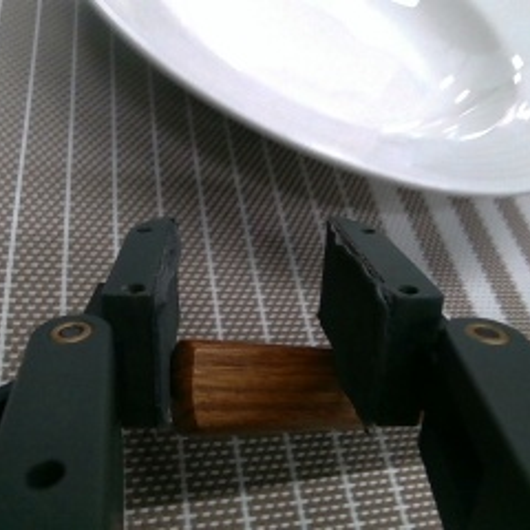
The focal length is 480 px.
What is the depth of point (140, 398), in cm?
7.7
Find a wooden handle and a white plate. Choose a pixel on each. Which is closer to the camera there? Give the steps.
Wooden handle: pixel (248, 387), depth ≈ 8.8 cm
White plate: pixel (433, 93), depth ≈ 20.0 cm
Depths: 8.8 < 20.0
Closer: wooden handle
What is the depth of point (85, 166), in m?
0.14
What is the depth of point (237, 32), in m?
0.19
